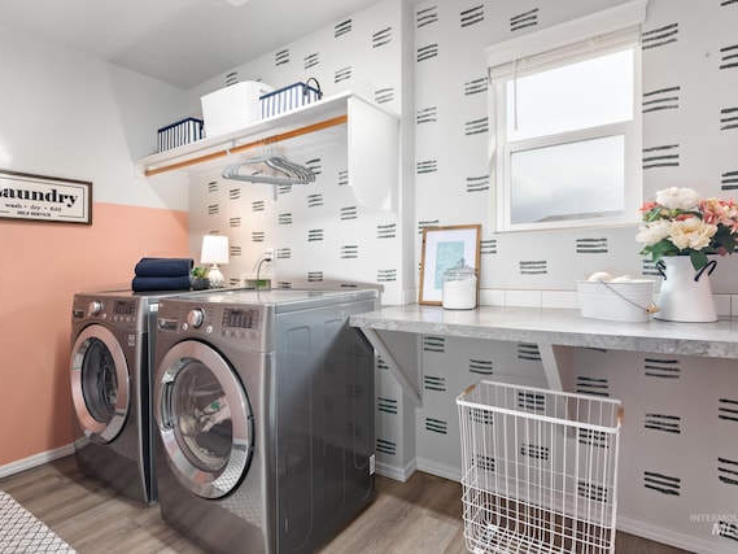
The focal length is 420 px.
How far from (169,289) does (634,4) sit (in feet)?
8.52

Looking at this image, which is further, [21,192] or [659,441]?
[21,192]

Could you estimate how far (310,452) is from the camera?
1627 mm

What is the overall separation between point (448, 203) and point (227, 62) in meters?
1.90

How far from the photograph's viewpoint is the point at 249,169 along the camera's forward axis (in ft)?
7.94

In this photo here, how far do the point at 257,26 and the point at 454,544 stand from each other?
2861mm

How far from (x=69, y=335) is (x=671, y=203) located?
3.21 m

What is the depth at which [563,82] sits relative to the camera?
203cm

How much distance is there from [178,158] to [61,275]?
104 cm

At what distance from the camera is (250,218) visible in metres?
2.91

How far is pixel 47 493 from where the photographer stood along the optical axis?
82.0 inches

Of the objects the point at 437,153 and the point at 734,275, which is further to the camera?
the point at 437,153

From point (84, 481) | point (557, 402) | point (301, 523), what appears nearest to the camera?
point (301, 523)

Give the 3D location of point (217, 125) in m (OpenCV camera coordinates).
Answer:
(-0.92, -0.92, 2.48)

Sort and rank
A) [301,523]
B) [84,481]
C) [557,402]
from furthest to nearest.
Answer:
[84,481] > [557,402] > [301,523]

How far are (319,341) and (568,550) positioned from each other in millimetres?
1222

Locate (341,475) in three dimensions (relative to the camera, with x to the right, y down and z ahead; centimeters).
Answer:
(-12, 86, 179)

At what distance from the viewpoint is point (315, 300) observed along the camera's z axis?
1680 mm

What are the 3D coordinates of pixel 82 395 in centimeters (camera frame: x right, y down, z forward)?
(-156, 64, 221)

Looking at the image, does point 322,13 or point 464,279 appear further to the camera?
point 322,13

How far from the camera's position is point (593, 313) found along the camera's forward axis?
159 cm

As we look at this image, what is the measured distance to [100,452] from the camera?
2.11 meters

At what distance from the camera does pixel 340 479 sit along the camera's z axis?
1.78 metres
